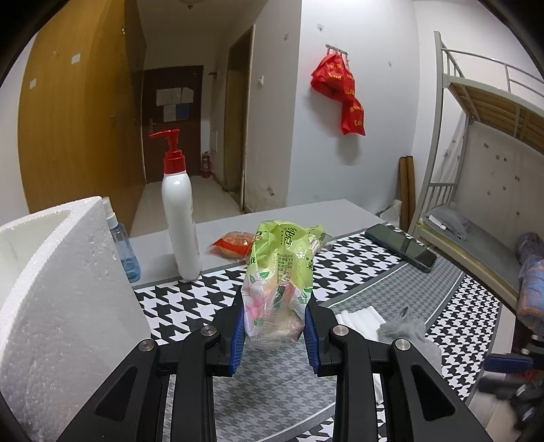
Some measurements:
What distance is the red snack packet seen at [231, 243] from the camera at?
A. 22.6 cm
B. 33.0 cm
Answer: B. 33.0 cm
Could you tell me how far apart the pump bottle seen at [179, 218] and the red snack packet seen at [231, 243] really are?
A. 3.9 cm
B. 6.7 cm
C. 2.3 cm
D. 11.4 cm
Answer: D. 11.4 cm
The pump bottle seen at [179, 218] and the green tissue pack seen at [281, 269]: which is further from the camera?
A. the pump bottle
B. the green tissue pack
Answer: A. the pump bottle
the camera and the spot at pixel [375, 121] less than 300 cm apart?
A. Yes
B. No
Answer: A. Yes
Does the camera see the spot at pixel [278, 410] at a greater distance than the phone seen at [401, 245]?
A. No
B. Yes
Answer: A. No
